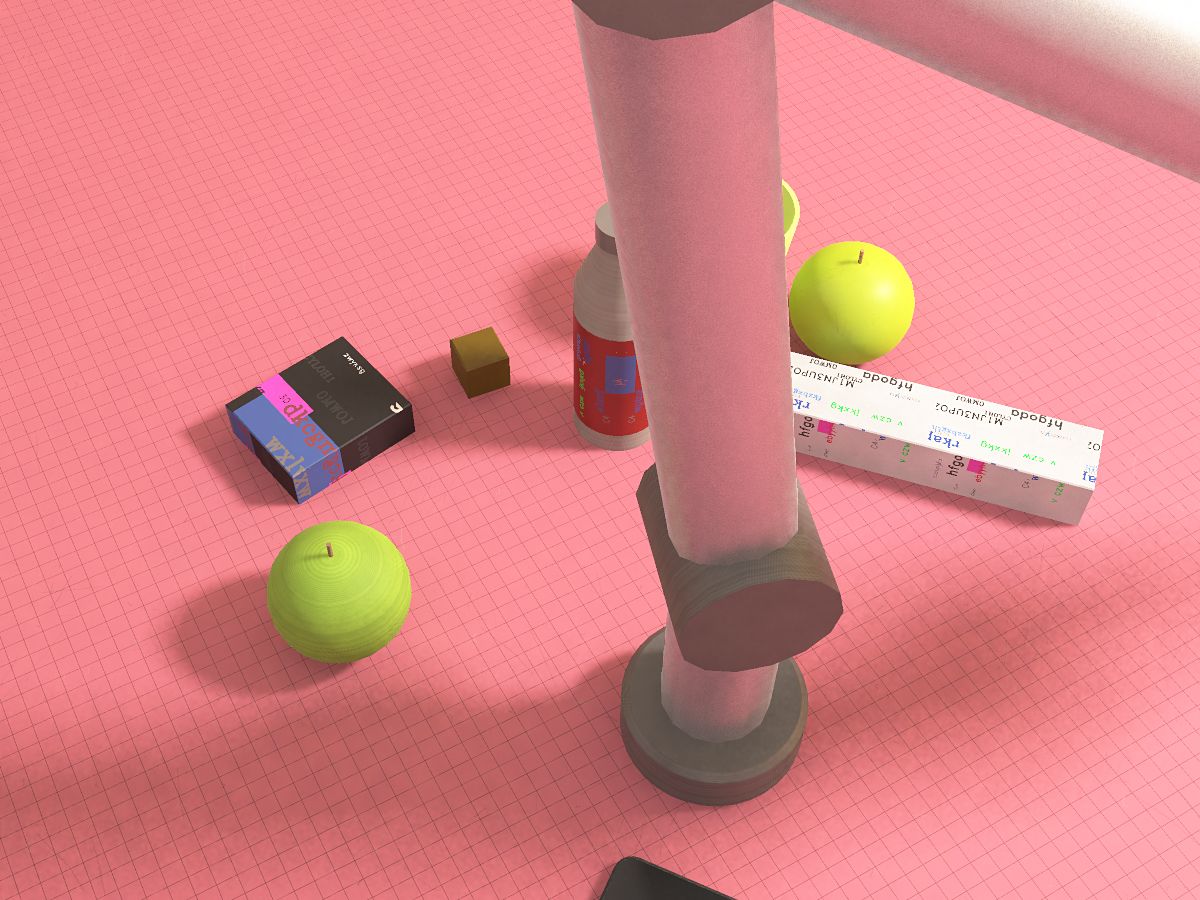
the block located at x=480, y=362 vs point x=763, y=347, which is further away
I think the block located at x=480, y=362.

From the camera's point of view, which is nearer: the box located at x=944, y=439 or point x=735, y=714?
Point x=735, y=714 is the nearer one.

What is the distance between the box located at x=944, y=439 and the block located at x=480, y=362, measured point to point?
Just about 0.280 m.

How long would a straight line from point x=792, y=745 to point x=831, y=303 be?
That's roughly 0.282 m.

